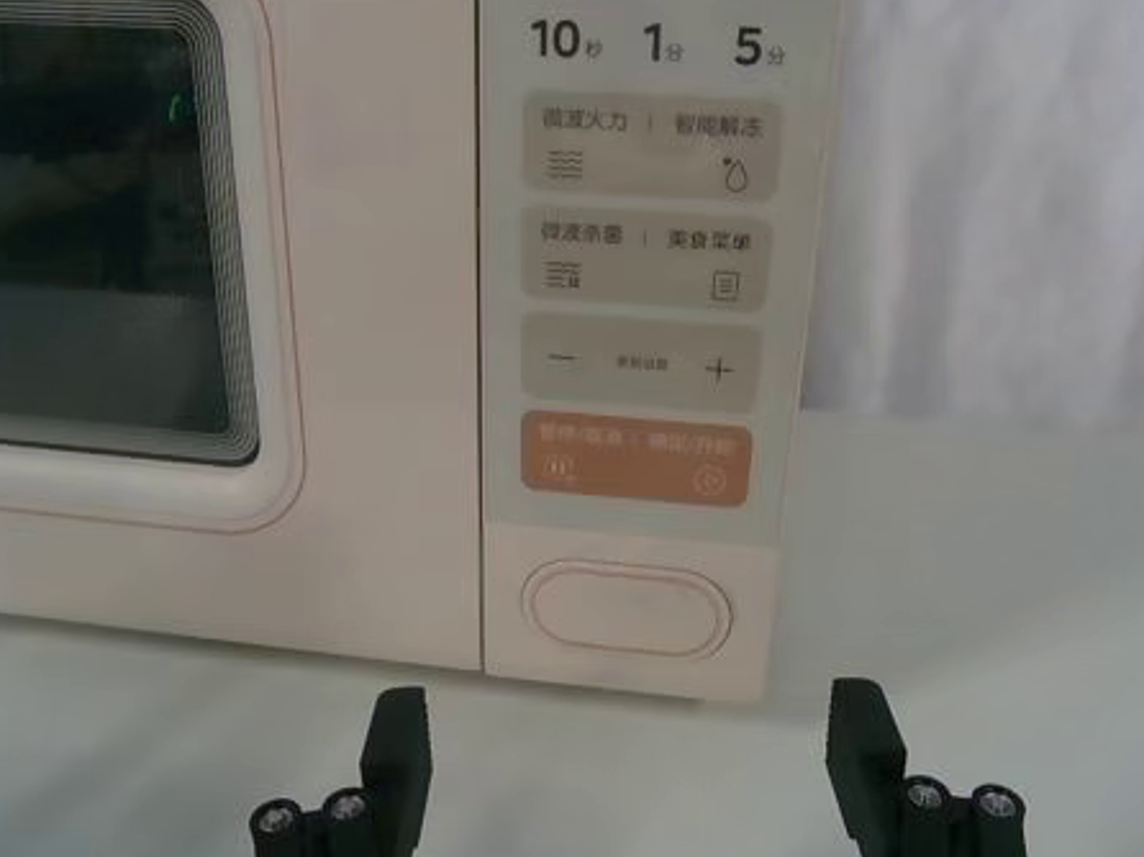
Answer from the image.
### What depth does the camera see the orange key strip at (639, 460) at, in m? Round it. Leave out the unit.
0.26

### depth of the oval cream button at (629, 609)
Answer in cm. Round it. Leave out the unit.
28

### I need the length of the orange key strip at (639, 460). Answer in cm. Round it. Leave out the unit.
6

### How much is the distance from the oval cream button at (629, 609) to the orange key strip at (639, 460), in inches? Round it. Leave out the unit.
2

